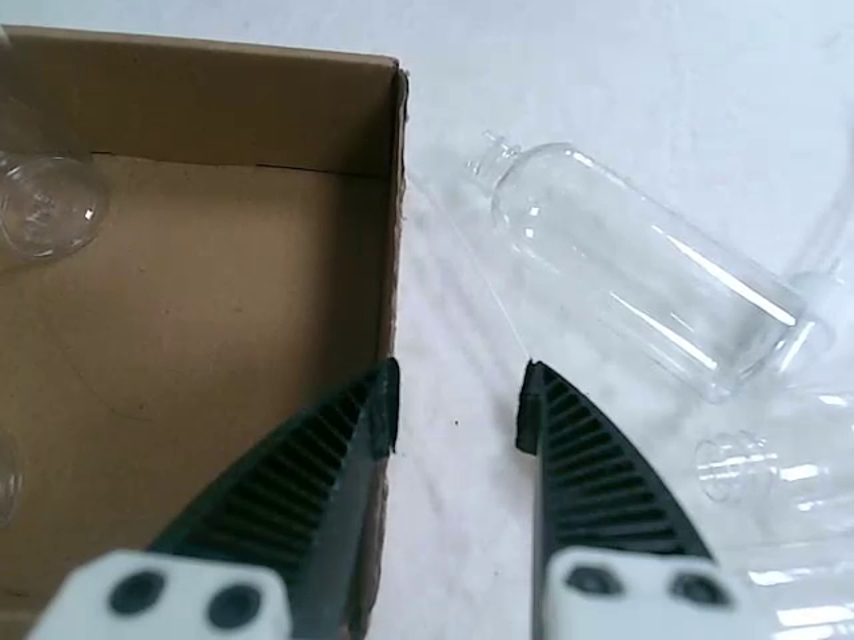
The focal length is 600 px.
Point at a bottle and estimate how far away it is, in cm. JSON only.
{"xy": [627, 263], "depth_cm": 22.3}
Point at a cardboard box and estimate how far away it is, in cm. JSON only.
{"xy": [230, 294], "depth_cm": 20.3}
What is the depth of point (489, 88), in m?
0.256
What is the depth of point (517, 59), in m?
0.266
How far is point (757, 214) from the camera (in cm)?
23.9
